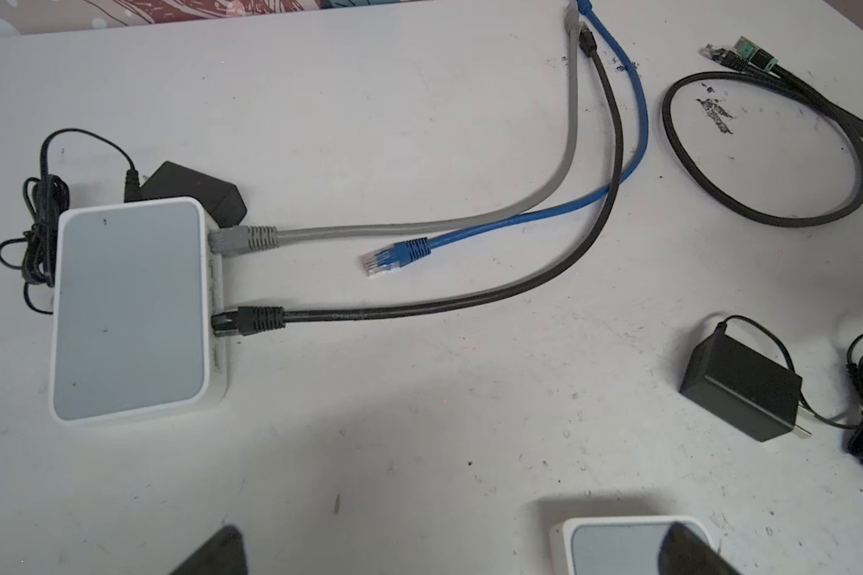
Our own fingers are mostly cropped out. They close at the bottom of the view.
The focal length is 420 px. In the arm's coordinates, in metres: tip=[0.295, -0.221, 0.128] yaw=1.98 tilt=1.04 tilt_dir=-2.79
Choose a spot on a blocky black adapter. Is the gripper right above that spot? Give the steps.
Blocky black adapter: at (737, 383)
Where the gripper would land: (421, 569)
Gap right in the picture ≈ 0.166 m
Gap up in the picture ≈ 0.078 m
Picture right, in the arm's axes = (cos(yaw), sin(yaw)) = (cos(1.98), sin(1.98)) = (-0.398, 0.917)
Picture up, in the arm's axes = (-sin(yaw), cos(yaw)) = (-0.917, -0.398)
Move = gap right · picture right + gap up · picture up = 0.166 · (-0.398, 0.917) + 0.078 · (-0.917, -0.398) = (-0.138, 0.121) m
Goal = tip + move = (0.295, -0.221) + (-0.138, 0.121) = (0.157, -0.100) m
Length of the move = √((-0.138)² + 0.121²) = 0.184 m
Lined up (within 0.02 m)? 0.184 ≥ 0.02, so no
